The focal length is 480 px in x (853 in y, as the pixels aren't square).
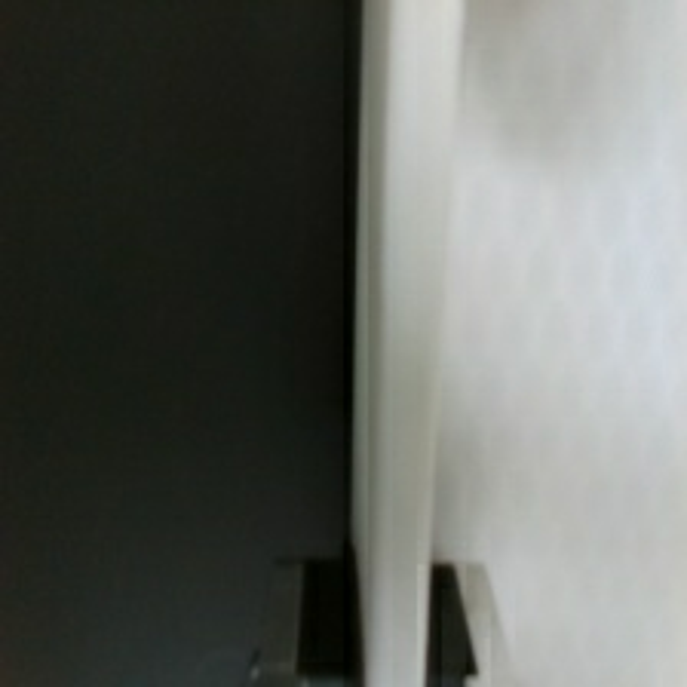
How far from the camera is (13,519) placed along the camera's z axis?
12.0 centimetres

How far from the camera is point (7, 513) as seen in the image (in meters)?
0.120

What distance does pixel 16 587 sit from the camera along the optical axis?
123mm

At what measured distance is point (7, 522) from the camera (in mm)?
120

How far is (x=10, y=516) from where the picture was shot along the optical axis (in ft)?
0.393
